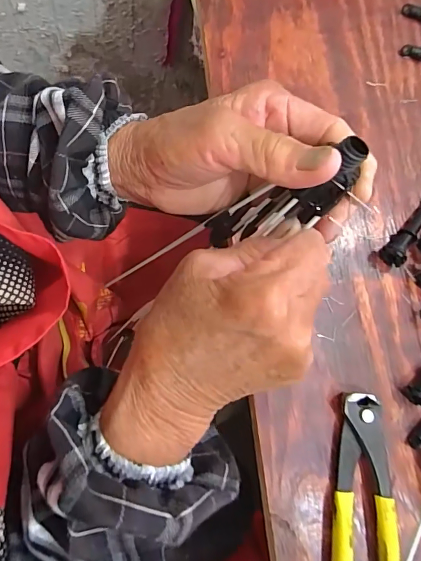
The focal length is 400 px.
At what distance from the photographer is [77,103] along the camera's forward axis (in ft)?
0.671

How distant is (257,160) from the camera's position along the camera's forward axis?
19.3 centimetres

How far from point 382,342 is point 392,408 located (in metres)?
0.052

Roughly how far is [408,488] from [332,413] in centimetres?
7.4

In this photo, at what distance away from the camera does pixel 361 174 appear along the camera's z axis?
0.662ft

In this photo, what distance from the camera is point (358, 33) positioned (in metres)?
0.423

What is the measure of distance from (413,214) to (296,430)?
224 mm

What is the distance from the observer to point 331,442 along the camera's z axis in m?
0.349

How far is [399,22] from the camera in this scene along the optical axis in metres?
0.434

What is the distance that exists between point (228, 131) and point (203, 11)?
293mm

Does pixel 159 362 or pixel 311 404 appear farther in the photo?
pixel 311 404

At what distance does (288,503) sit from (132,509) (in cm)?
19.1

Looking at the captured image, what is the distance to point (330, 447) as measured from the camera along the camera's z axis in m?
0.347

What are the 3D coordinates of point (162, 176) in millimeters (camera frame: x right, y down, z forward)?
(-29, -61, 219)

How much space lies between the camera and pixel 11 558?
0.202m

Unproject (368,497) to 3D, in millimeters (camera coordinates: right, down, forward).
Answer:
(116, 162, 344)

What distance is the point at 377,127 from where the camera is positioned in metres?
0.407

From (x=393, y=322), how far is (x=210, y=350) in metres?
0.247

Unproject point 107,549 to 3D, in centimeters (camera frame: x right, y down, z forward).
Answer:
(-5.1, 12.5, 19.8)
